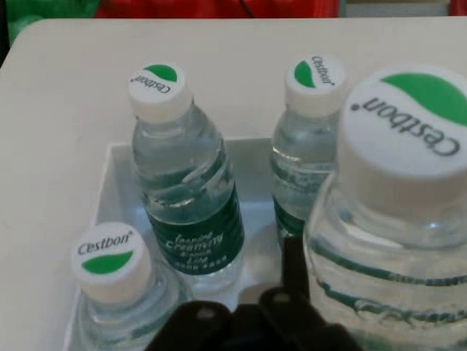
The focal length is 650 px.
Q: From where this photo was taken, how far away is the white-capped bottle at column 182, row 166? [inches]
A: 14.5 in
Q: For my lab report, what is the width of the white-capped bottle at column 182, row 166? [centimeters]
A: 5.5 cm
